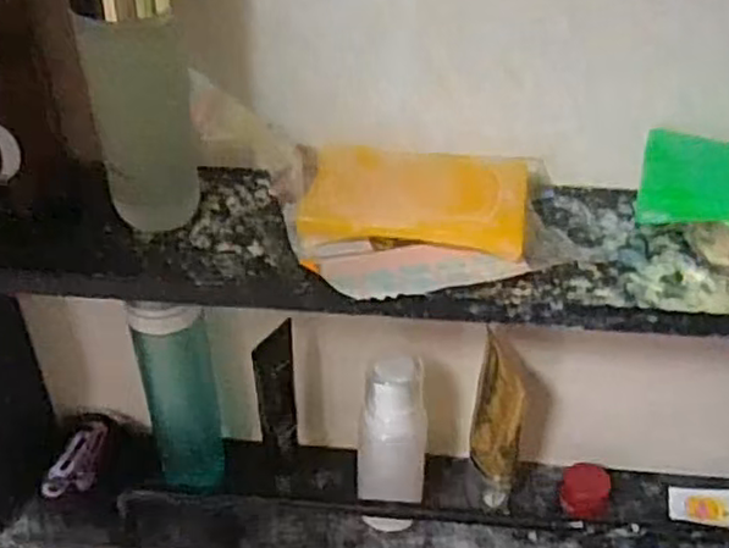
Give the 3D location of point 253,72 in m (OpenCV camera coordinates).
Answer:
(-0.059, -0.108, 0.435)

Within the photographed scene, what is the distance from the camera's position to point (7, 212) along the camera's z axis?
0.411 m

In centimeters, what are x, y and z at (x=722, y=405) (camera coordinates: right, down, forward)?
(25.8, 9.5, 58.4)

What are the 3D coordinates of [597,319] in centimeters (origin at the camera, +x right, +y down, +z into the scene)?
(11.1, 2.1, 38.4)

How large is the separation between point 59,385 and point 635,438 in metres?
0.427

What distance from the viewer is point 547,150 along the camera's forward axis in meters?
0.454

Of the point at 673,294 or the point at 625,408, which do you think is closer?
the point at 673,294

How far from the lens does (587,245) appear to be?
1.360ft

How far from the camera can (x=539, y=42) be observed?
16.66 inches

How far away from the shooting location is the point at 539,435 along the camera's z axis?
1.890ft

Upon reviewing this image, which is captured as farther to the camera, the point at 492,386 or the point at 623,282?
the point at 492,386

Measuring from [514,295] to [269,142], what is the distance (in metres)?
0.152

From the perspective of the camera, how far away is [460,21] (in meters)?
0.418

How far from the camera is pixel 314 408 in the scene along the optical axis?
586mm

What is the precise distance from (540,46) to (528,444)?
287mm

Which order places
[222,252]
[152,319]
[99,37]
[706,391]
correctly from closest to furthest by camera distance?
1. [99,37]
2. [222,252]
3. [152,319]
4. [706,391]

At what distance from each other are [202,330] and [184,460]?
0.098m

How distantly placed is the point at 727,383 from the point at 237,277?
0.378 metres

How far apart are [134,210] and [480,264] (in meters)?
0.179

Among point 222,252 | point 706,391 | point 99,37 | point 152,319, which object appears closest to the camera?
point 99,37

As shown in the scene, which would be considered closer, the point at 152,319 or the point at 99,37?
the point at 99,37

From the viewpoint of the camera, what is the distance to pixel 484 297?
386 millimetres

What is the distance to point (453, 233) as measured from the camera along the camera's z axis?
1.278ft
